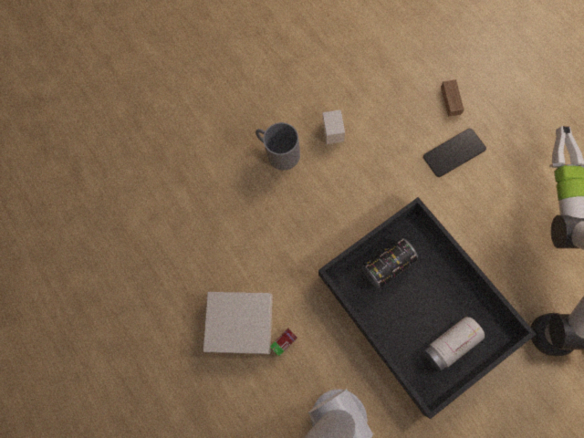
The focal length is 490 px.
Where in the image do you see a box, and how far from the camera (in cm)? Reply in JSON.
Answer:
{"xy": [238, 322], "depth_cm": 115.9}

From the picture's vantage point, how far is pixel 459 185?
126.7 centimetres

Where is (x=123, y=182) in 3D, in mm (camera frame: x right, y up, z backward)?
(-453, 100, -1327)

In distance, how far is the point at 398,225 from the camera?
1244 millimetres

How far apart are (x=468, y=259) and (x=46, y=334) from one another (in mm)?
1041

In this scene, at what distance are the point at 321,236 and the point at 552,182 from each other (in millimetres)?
604

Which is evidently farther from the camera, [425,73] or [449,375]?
[425,73]

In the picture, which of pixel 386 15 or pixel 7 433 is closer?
pixel 7 433

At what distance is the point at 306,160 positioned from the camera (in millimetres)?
1312

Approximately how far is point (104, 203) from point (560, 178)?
1110 mm

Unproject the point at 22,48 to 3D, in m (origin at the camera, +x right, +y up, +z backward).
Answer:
(-0.803, 0.507, -1.467)

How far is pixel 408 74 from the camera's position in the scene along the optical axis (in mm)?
1365

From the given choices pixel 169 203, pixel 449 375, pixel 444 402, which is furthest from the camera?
pixel 169 203

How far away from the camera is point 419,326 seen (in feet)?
3.848

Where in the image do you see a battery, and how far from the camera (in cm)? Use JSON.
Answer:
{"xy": [283, 341], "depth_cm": 115.3}

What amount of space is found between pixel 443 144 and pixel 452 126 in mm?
63

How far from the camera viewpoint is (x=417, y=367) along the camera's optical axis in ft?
3.765

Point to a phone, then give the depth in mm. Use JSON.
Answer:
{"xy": [454, 152], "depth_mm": 1284}

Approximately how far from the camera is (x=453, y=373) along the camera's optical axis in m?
1.139

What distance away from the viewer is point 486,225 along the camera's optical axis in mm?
1233
